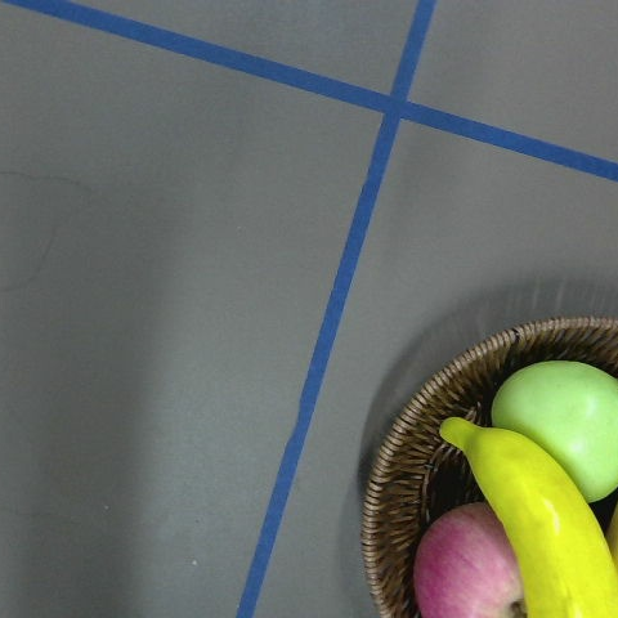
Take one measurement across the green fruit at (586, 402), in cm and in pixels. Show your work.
Actual span ≈ 5.2 cm
Endpoints: (547, 451), (609, 375)
Span in pixels = √((609 − 547)² + (451 − 375)²) = 98 px
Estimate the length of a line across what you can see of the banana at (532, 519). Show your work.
Actual span ≈ 3.8 cm
Endpoints: (506, 532), (581, 496)
Span in pixels = √((581 − 506)² + (532 − 496)²) = 83 px
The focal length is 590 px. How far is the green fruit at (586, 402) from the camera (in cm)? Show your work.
Distance from the camera = focal length × actual span ÷ span in pixels = 590 × 5.2 ÷ 98 = 31.3 cm
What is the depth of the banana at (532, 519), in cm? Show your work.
Distance from the camera = focal length × actual span ÷ span in pixels = 590 × 3.8 ÷ 83 = 27.0 cm
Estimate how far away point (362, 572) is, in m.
0.374
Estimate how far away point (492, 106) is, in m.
0.347
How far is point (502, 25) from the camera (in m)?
0.342
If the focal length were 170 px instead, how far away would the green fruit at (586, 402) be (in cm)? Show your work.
Distance from the camera = focal length × actual span ÷ span in pixels = 170 × 5.2 ÷ 98 = 9.0 cm
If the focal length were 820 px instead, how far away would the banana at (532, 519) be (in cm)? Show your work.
Distance from the camera = focal length × actual span ÷ span in pixels = 820 × 3.8 ÷ 83 = 37.5 cm
